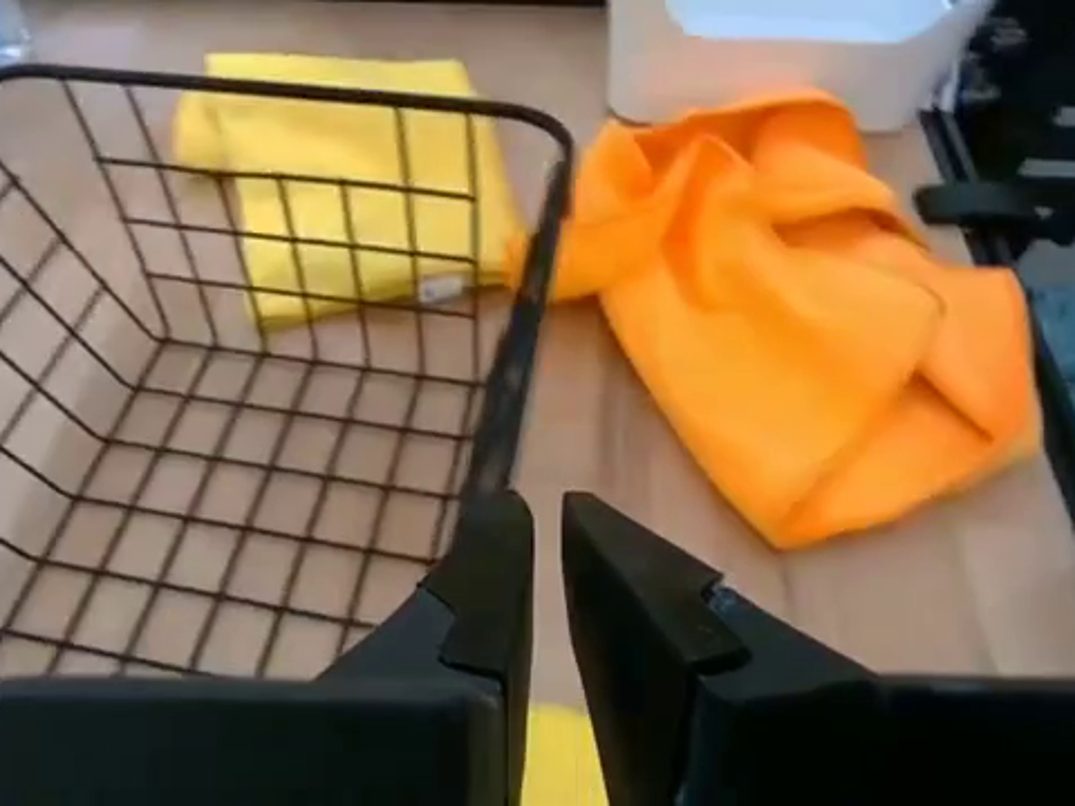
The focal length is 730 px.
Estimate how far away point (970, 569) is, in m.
0.28
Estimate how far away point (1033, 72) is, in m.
0.52
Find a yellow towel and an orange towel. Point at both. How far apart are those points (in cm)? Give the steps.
Yellow towel: at (240, 133), depth ≈ 39.9 cm
Orange towel: at (829, 350), depth ≈ 30.5 cm
Difference across the image ≈ 30.7 cm
Depth difference = 39.9 − 30.5 = 9.4 cm
Total distance = √(difference across the image² + depth difference²) = √(30.7² + 9.4²) = 32.1 cm
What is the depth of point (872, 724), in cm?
3.5
